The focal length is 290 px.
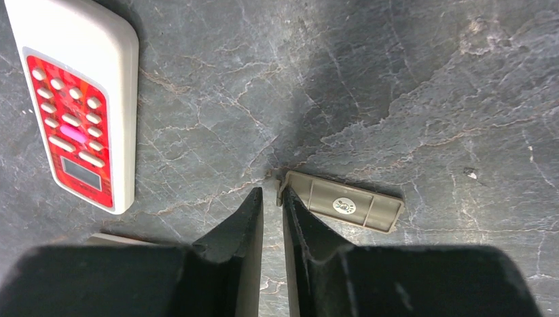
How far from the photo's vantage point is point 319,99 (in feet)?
0.39

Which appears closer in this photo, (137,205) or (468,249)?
(468,249)

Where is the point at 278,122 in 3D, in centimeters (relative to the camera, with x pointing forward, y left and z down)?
(13.1, 0.1, -1.6)

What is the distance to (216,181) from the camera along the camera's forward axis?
0.548ft

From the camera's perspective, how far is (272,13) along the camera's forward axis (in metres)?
0.10

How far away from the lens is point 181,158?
165mm

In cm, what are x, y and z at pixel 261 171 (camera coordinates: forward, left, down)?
(15.1, 0.9, 0.6)

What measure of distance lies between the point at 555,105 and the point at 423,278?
3.95 inches

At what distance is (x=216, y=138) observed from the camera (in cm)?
14.8

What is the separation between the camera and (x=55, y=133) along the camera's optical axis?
16.0 centimetres

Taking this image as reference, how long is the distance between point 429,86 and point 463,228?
72mm

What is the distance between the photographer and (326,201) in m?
0.15

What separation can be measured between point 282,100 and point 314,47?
26 millimetres

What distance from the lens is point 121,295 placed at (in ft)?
0.10

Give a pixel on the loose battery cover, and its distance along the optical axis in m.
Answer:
(344, 203), 0.145 m

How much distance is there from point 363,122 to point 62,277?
0.11m

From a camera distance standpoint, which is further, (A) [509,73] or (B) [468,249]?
(A) [509,73]

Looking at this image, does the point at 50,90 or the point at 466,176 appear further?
the point at 50,90
